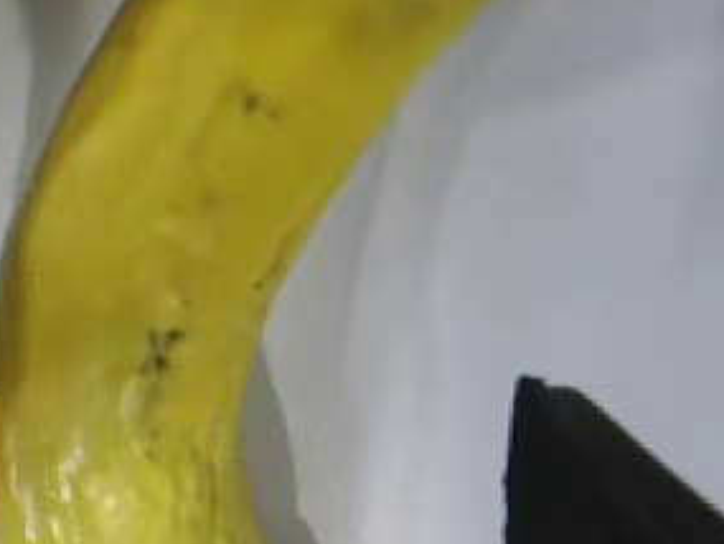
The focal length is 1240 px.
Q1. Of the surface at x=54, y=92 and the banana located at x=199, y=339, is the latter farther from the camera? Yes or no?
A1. no

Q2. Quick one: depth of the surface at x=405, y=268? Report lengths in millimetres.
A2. around 189 millimetres

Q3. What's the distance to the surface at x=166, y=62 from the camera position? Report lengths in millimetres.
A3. around 139 millimetres

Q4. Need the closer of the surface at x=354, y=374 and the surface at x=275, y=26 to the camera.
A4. the surface at x=275, y=26

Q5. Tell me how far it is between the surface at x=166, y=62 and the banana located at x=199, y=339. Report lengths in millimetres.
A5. around 35 millimetres

